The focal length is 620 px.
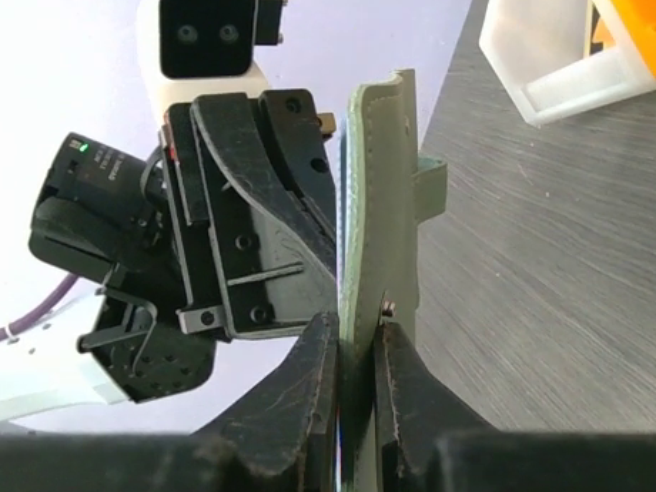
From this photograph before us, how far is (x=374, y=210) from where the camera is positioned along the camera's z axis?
0.130 m

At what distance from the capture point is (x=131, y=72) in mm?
698

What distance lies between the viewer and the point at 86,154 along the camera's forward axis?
1.060 feet

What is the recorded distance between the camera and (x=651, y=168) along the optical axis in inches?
12.89

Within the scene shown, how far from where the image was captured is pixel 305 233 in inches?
8.56

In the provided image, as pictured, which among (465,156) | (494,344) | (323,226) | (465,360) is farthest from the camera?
(465,156)

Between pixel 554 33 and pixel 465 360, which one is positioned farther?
pixel 465 360

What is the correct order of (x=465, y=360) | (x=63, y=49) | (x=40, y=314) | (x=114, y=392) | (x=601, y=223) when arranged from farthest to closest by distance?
(x=63, y=49), (x=465, y=360), (x=40, y=314), (x=114, y=392), (x=601, y=223)

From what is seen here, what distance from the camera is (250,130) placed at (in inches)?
9.84

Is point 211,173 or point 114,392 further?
point 114,392

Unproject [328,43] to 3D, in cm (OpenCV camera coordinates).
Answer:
(0.2, -23.4, 71.9)

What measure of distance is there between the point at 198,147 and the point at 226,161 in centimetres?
2.2

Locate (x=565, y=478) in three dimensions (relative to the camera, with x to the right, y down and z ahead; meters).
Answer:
(0.013, 0.012, 0.032)

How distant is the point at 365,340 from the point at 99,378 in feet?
0.970

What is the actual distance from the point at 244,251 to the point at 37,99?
54.7 centimetres

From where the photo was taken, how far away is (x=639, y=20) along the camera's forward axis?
0.282m

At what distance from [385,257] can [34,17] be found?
0.666 metres

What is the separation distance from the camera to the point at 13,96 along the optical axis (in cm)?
68.8

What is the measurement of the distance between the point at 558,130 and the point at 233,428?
40.6 cm

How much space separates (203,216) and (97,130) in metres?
0.512

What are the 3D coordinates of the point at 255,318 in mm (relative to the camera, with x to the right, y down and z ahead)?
(-28, 29, 245)

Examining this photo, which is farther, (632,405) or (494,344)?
(494,344)

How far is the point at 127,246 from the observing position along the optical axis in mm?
330
